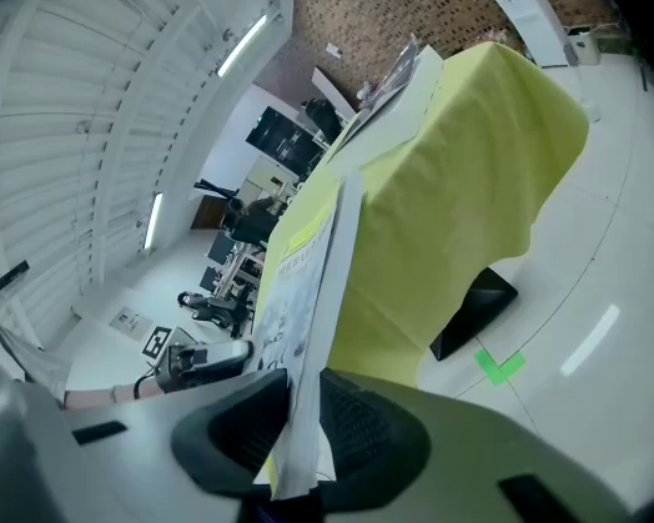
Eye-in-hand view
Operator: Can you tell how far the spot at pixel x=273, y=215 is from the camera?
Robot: Around 236.9 cm
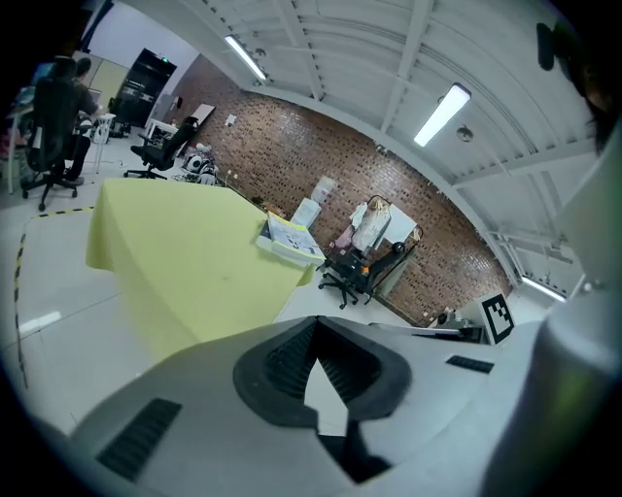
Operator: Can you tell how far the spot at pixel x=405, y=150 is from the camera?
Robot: Around 235.4 cm
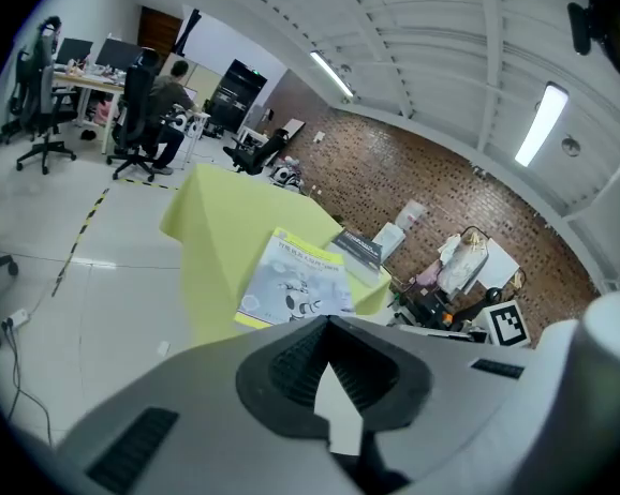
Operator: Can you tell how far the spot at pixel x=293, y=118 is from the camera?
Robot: Around 446.9 cm
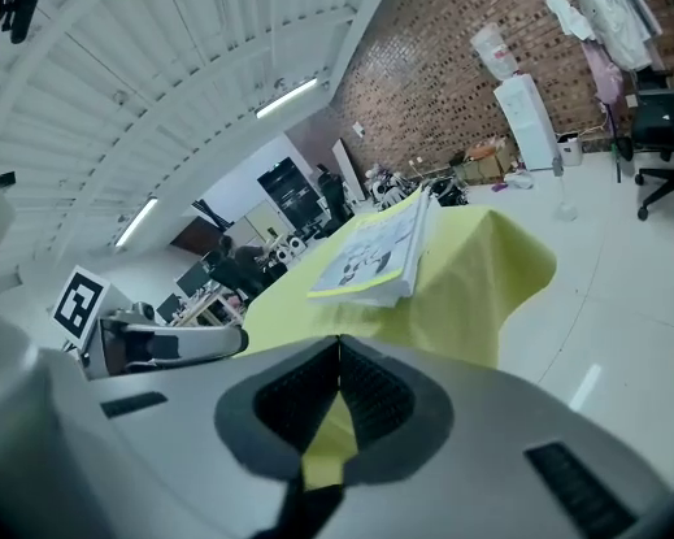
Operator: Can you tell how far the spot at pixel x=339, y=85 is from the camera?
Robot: Around 302.7 cm
